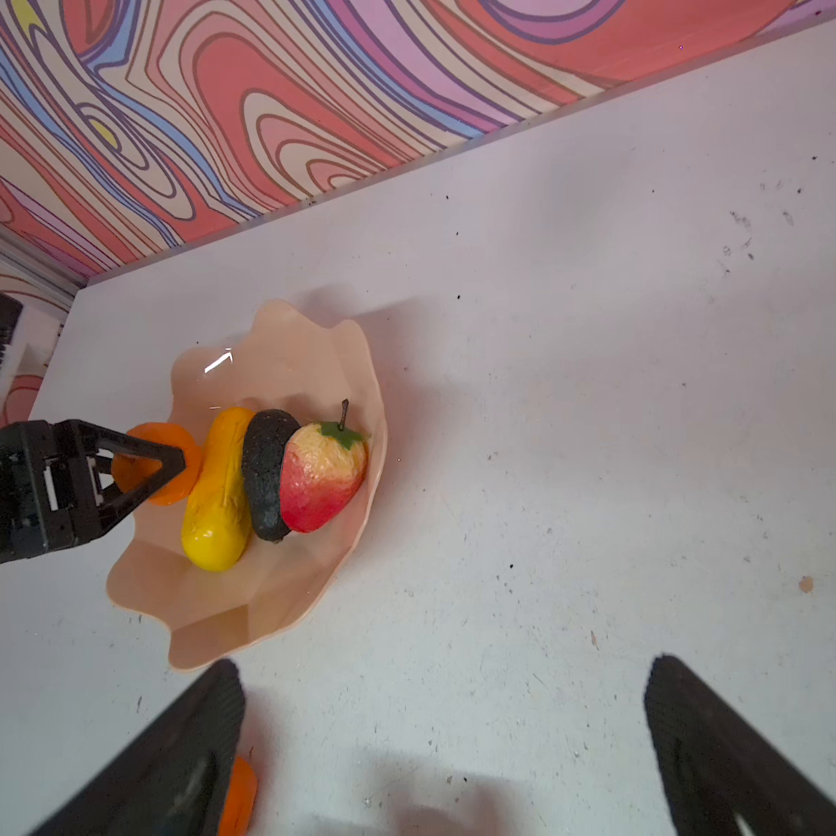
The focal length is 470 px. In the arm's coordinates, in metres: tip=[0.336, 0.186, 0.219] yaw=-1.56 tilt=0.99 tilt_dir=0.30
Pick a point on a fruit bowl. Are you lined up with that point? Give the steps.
Fruit bowl: pixel (294, 367)
Where the gripper would land if lowered vertically: (582, 669)
Offset right in the picture ≈ -0.210 m
Offset up in the picture ≈ 0.220 m
Picture right, in the arm's axes = (cos(yaw), sin(yaw)) = (cos(-1.56), sin(-1.56)) = (0.011, -1.000)
Picture up, in the arm's axes = (-sin(yaw), cos(yaw)) = (1.000, 0.011)
Move = offset right × picture right + offset up × picture up = -0.210 × (0.011, -1.000) + 0.220 × (1.000, 0.011) = (0.218, 0.212) m
Target = tip + move = (0.336, 0.186) + (0.218, 0.212) = (0.554, 0.398) m
Distance to move = √(0.218² + 0.212²) = 0.304 m
Lined up (within 0.02 m)? 0.304 ≥ 0.02, so no
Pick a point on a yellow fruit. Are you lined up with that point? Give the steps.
Yellow fruit: pixel (215, 532)
Where the gripper would land if lowered vertically: (582, 669)
Offset right in the picture ≈ -0.244 m
Offset up in the picture ≈ 0.086 m
Picture right, in the arm's axes = (cos(yaw), sin(yaw)) = (cos(-1.56), sin(-1.56)) = (0.011, -1.000)
Picture up, in the arm's axes = (-sin(yaw), cos(yaw)) = (1.000, 0.011)
Move = offset right × picture right + offset up × picture up = -0.244 × (0.011, -1.000) + 0.086 × (1.000, 0.011) = (0.083, 0.245) m
Target = tip + move = (0.336, 0.186) + (0.083, 0.245) = (0.419, 0.431) m
Distance to move = √(0.083² + 0.245²) = 0.259 m
Lined up (within 0.02 m)? 0.259 ≥ 0.02, so no
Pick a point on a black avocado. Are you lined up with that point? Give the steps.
Black avocado: pixel (271, 428)
Where the gripper would land if lowered vertically: (582, 669)
Offset right in the picture ≈ -0.201 m
Offset up in the picture ≈ 0.154 m
Picture right, in the arm's axes = (cos(yaw), sin(yaw)) = (cos(-1.56), sin(-1.56)) = (0.011, -1.000)
Picture up, in the arm's axes = (-sin(yaw), cos(yaw)) = (1.000, 0.011)
Move = offset right × picture right + offset up × picture up = -0.201 × (0.011, -1.000) + 0.154 × (1.000, 0.011) = (0.152, 0.203) m
Target = tip + move = (0.336, 0.186) + (0.152, 0.203) = (0.488, 0.389) m
Distance to move = √(0.152² + 0.203²) = 0.254 m
Lined up (within 0.02 m)? 0.254 ≥ 0.02, so no
